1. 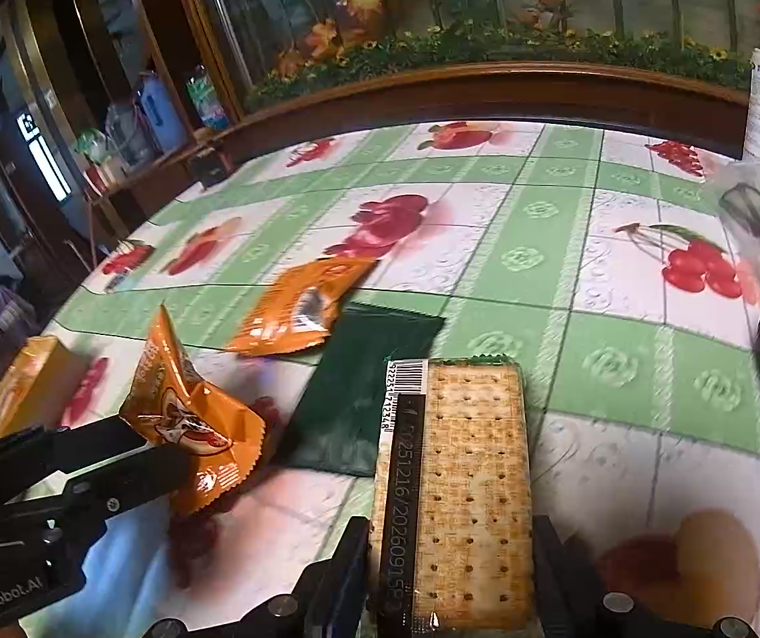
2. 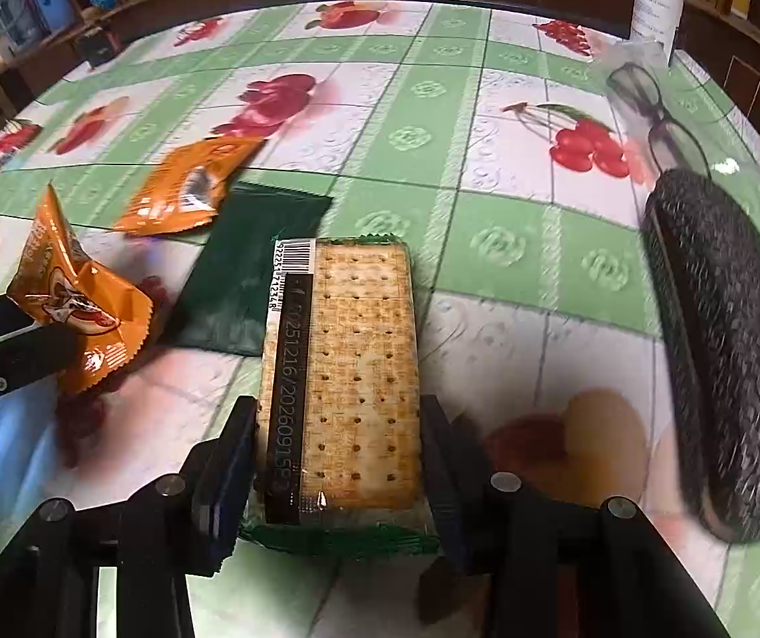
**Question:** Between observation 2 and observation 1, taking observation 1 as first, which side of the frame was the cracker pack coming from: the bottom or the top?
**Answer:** the bottom

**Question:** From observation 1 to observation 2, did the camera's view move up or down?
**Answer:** down

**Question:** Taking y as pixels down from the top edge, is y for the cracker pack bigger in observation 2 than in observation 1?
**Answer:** no

